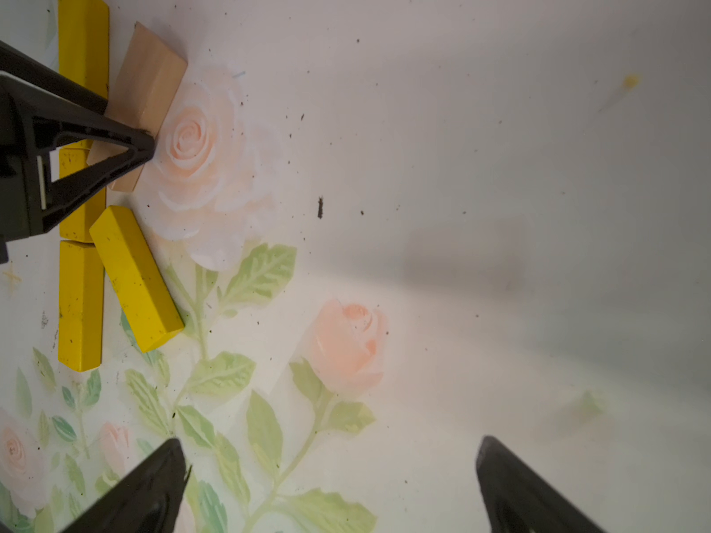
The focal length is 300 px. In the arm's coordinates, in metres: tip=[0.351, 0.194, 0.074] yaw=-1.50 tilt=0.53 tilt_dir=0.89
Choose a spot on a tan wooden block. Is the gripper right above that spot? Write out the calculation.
Tan wooden block: pixel (143, 89)
Going straight down, the gripper lands at: (381, 369)
Offset right in the image ≈ -0.153 m
Offset up in the image ≈ 0.150 m
Image right, in the arm's axes = (cos(yaw), sin(yaw)) = (cos(-1.50), sin(-1.50)) = (0.071, -0.997)
Image up, in the arm's axes = (-sin(yaw), cos(yaw)) = (0.997, 0.071)
Move = offset right * image right + offset up * image up = -0.153 * (0.071, -0.997) + 0.150 * (0.997, 0.071) = (0.139, 0.163) m
Goal = tip + move = (0.351, 0.194) + (0.139, 0.163) = (0.490, 0.357) m
Distance to move = sqrt(0.139^2 + 0.163^2) = 0.214 m
Lined up (within 0.02 m)? 0.214 >= 0.02, so no
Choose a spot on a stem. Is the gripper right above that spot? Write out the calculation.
Stem: pixel (264, 507)
Going straight down, the gripper lands at: (381, 369)
Offset right in the image ≈ -0.074 m
Offset up in the image ≈ -0.098 m
Image right, in the arm's axes = (cos(yaw), sin(yaw)) = (cos(-1.50), sin(-1.50)) = (0.071, -0.997)
Image up, in the arm's axes = (-sin(yaw), cos(yaw)) = (0.997, 0.071)
Move = offset right * image right + offset up * image up = -0.074 * (0.071, -0.997) + (-0.098) * (0.997, 0.071) = (-0.103, 0.067) m
Goal = tip + move = (0.351, 0.194) + (-0.103, 0.067) = (0.248, 0.261) m
Distance to move = sqrt((-0.103)^2 + 0.067^2) = 0.123 m
Lined up (within 0.02 m)? 0.123 >= 0.02, so no
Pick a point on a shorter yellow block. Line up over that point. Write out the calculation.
Shorter yellow block: pixel (140, 287)
Going straight down, the gripper lands at: (381, 369)
Offset right in the image ≈ -0.157 m
Offset up in the image ≈ 0.033 m
Image right, in the arm's axes = (cos(yaw), sin(yaw)) = (cos(-1.50), sin(-1.50)) = (0.071, -0.997)
Image up, in the arm's axes = (-sin(yaw), cos(yaw)) = (0.997, 0.071)
Move = offset right * image right + offset up * image up = -0.157 * (0.071, -0.997) + 0.033 * (0.997, 0.071) = (0.022, 0.159) m
Goal = tip + move = (0.351, 0.194) + (0.022, 0.159) = (0.373, 0.353) m
Distance to move = sqrt(0.022^2 + 0.159^2) = 0.161 m
Already lined up (within 0.02 m)? 0.161 >= 0.02, so no
